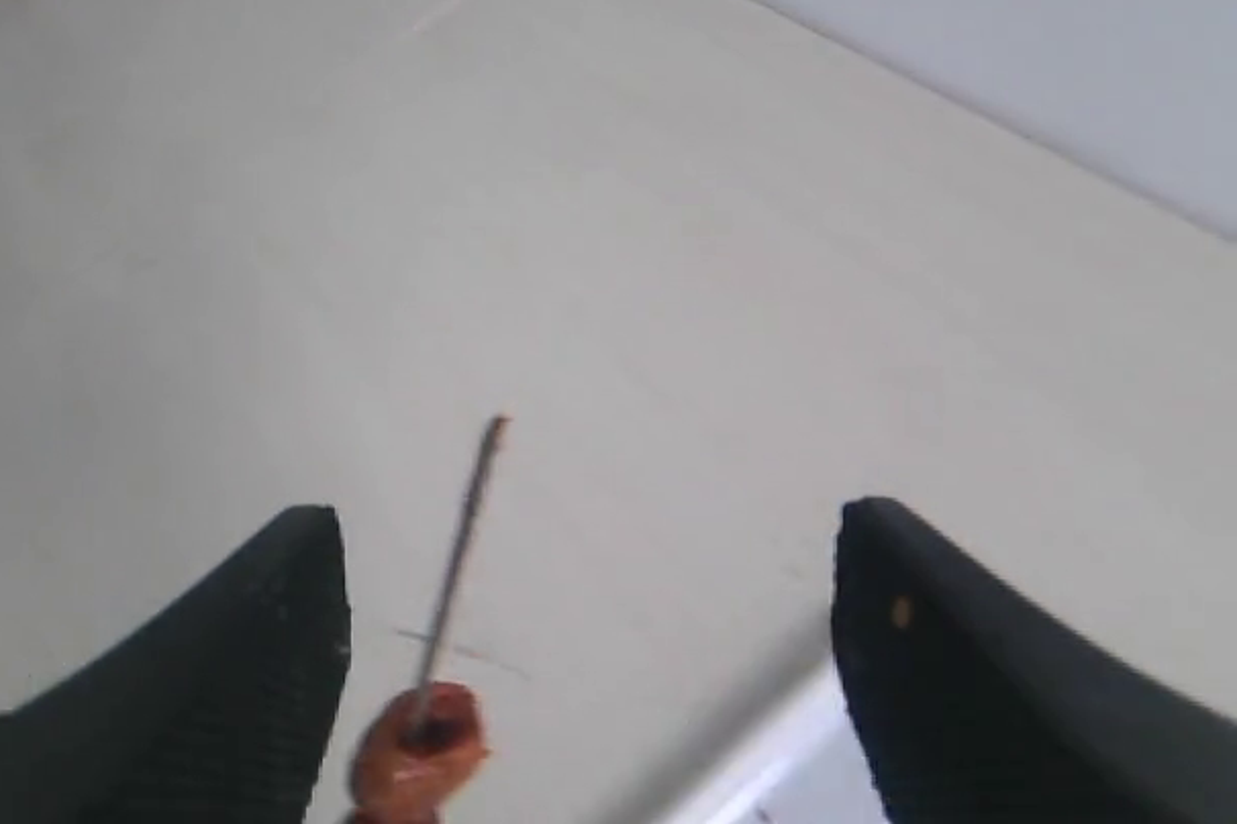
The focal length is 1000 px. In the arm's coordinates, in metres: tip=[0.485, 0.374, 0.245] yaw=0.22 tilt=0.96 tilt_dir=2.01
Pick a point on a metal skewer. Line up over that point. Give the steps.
Metal skewer: at (495, 427)
Where the gripper would land: (803, 818)
Error right in the picture ≈ -0.122 m
Error up in the picture ≈ 0.164 m
Picture right, in the arm's axes = (cos(yaw), sin(yaw)) = (cos(0.22), sin(0.22)) = (0.976, 0.218)
Picture up, in the arm's axes = (-sin(yaw), cos(yaw)) = (-0.218, 0.976)
Move = error right * picture right + error up * picture up = -0.122 * (0.976, 0.218) + 0.164 * (-0.218, 0.976) = (-0.155, 0.133) m
New position = tip + move = (0.485, 0.374) + (-0.155, 0.133) = (0.330, 0.507) m
Distance to move = sqrt((-0.155)^2 + 0.133^2) = 0.204 m
Lined up to begin with (within 0.02 m)? 0.204 >= 0.02, so no
